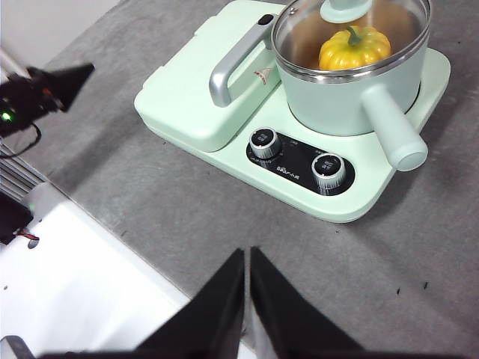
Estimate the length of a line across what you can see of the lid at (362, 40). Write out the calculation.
Real size ≈ 14.8 cm
Endpoints: (273, 40), (425, 40)
Size in the image = 425 - 273 = 152 px
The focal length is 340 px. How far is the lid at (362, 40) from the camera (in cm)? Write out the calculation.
Depth = focal length * real size / size in the image = 340 * 14.8 / 152 = 33.1 cm
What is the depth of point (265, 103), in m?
0.444
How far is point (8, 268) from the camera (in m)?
0.490
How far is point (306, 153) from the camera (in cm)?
37.9
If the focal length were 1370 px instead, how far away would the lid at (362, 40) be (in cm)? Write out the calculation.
Depth = focal length * real size / size in the image = 1370 * 14.8 / 152 = 133.4 cm
